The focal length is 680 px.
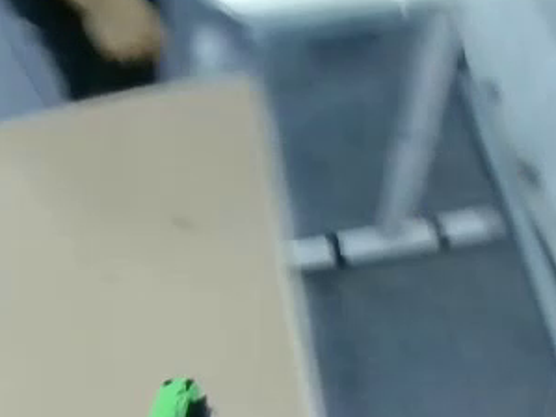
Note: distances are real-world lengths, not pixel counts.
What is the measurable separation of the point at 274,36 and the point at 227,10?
128.4 centimetres

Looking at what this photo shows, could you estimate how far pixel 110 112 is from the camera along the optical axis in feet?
1.876

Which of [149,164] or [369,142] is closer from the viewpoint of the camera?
[149,164]

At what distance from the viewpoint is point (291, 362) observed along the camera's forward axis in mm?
447

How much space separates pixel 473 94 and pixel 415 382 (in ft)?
2.496

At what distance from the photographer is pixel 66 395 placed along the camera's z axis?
1.476ft

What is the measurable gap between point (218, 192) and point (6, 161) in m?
0.200

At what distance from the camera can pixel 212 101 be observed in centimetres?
56.1

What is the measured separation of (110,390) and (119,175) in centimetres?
17.7

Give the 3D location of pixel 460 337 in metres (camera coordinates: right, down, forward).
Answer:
(0.375, 0.263, 1.342)

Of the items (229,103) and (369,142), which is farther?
(369,142)

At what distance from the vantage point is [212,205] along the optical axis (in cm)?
51.3

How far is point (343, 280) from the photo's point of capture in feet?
4.680

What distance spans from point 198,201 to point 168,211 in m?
0.024

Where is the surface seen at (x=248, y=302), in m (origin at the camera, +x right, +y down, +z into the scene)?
(-0.021, 0.066, 0.472)

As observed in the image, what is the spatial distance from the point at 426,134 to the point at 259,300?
619 mm

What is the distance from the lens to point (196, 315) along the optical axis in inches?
18.63

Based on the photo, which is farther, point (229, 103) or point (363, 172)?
point (363, 172)

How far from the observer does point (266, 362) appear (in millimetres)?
449

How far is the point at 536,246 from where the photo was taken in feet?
4.670

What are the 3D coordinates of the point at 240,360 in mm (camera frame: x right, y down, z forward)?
(-25, 103, 452)
